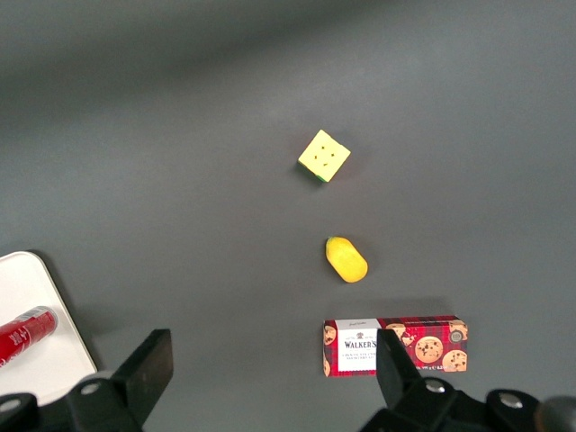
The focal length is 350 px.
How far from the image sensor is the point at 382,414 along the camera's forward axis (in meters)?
0.077

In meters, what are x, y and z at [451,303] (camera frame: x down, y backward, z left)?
(0.155, -0.612, -0.282)

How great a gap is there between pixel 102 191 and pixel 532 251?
0.742m

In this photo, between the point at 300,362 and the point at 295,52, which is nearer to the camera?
the point at 295,52

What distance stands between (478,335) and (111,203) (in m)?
0.679

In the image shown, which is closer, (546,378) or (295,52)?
(295,52)

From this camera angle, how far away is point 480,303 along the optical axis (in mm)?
614

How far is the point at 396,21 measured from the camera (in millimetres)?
547

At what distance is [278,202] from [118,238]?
27.4 centimetres

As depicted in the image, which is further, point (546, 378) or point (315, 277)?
point (546, 378)

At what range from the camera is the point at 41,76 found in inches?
21.14

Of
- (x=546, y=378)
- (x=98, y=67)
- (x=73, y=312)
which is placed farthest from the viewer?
(x=546, y=378)

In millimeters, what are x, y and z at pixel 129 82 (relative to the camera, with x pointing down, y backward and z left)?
(-212, -543, 257)

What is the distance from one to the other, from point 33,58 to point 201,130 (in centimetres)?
27.7

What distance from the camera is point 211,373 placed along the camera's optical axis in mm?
613

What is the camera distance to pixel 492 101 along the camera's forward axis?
22.38 inches

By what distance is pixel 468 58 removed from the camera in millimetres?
558

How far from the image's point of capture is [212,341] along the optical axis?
605mm

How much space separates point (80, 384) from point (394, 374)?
0.306ft

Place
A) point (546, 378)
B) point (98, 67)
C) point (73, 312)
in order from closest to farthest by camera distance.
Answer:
point (98, 67), point (73, 312), point (546, 378)

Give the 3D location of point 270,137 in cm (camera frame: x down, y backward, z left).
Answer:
(-12.8, -56.2, 3.5)

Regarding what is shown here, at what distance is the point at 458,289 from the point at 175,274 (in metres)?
0.493

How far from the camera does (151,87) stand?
54.5 cm
